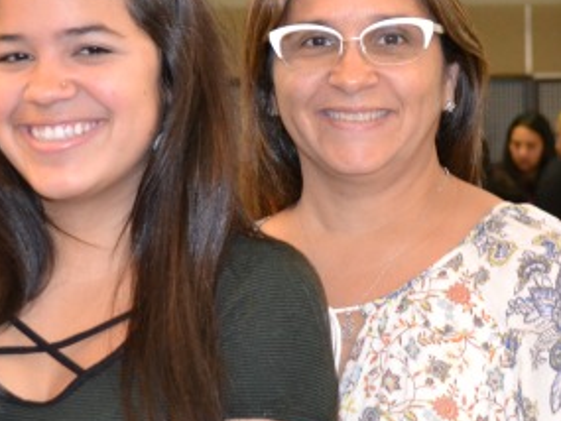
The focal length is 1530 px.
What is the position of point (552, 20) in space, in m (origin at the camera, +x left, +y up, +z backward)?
(-2.69, 1.89, -15.05)

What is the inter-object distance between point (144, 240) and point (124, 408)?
8.7 inches

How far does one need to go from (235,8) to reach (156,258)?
42.3 feet

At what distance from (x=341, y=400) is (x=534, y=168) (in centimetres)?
773

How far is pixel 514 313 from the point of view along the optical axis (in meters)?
2.00

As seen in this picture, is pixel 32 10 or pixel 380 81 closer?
pixel 32 10

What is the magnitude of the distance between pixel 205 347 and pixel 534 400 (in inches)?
20.6

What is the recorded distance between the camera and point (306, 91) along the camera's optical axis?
7.19ft

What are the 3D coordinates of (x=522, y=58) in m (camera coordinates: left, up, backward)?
(-2.40, 1.52, -15.09)

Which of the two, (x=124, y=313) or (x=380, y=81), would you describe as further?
(x=380, y=81)

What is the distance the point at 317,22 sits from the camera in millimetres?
2183

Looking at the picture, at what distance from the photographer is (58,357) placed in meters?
1.78

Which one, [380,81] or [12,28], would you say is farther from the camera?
[380,81]

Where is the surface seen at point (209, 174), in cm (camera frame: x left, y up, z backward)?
(8, 4, -180)

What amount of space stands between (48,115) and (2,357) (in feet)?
0.97

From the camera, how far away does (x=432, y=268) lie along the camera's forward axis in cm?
208

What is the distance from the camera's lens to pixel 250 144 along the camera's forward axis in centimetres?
246

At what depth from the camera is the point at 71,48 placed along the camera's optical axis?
5.77ft

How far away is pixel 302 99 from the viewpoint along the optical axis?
220cm

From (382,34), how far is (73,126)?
1.91ft

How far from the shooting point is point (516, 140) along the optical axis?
9.66 m
